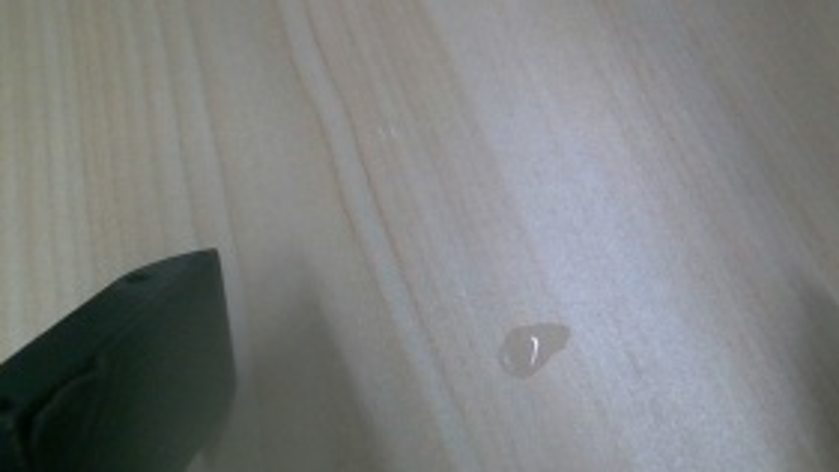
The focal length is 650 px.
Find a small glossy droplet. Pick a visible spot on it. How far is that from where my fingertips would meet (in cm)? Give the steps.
Where the fingertips would meet: pixel (539, 270), depth ≈ 11.2 cm
Small glossy droplet: pixel (535, 342), depth ≈ 10.0 cm
Ahead = object depth - fingertip depth = 10.0 - 11.2 = -1.2 cm
Right of the fingertips ≈ -0.2 cm
Down from the fingertips ≈ 1.0 cm
Total distance = √(ahead² + right² + down²) = √((-1.2)² + (-0.2)² + 1.0²) = 1.6 cm
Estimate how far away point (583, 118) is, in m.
0.119
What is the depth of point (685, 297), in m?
0.103
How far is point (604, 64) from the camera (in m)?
0.125
